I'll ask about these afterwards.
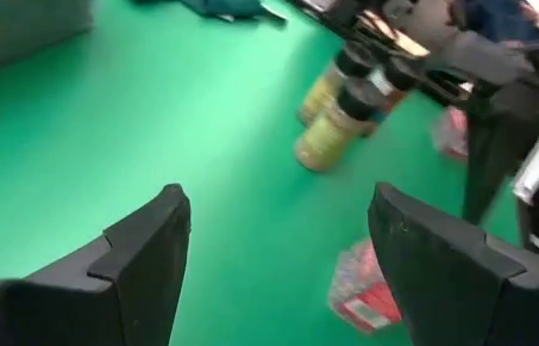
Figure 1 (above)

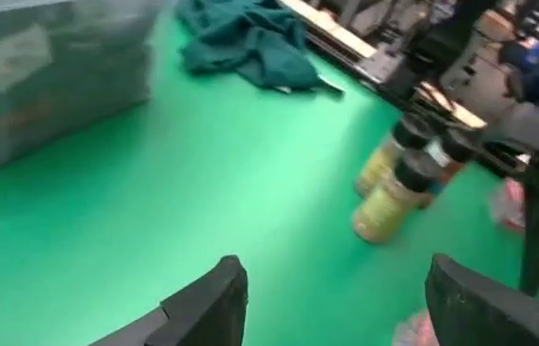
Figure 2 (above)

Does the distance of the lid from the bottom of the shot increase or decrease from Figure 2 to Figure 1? increase
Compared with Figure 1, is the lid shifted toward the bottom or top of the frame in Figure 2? bottom
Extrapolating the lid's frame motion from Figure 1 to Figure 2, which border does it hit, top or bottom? bottom
